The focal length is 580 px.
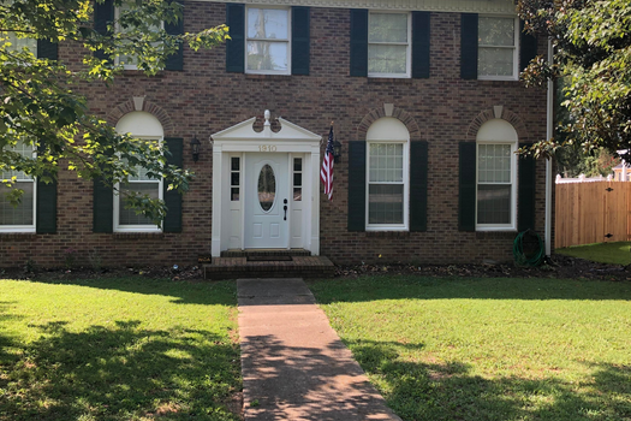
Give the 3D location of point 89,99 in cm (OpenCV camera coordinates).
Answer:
(-446, -219, 1165)

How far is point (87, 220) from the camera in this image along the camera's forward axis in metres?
11.7

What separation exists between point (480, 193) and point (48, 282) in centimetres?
881

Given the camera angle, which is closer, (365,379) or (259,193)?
(365,379)

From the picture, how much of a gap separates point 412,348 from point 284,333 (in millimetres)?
1584

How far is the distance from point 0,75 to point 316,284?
6463 mm

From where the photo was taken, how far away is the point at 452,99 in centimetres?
1250

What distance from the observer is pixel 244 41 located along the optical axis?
11.9m

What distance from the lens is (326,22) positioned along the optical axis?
1220 cm

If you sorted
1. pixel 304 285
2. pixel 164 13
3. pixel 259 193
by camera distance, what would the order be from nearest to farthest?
1. pixel 164 13
2. pixel 304 285
3. pixel 259 193

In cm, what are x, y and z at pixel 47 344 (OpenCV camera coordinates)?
(-281, 141, 618)

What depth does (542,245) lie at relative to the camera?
12.5 m

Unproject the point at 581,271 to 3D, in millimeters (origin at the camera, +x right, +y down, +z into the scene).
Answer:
(5625, 1285, 12267)

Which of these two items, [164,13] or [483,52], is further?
[483,52]

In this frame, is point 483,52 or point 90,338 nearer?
point 90,338

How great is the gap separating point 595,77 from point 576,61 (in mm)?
2608

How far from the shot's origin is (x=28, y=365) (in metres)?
5.49

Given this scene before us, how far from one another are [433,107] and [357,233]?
3.14 metres

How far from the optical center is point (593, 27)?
26.6 feet

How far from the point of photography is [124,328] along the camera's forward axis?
7.01 meters

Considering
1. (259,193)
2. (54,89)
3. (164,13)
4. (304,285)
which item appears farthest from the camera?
(259,193)

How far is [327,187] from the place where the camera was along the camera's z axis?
1145cm

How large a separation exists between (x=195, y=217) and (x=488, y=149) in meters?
6.48
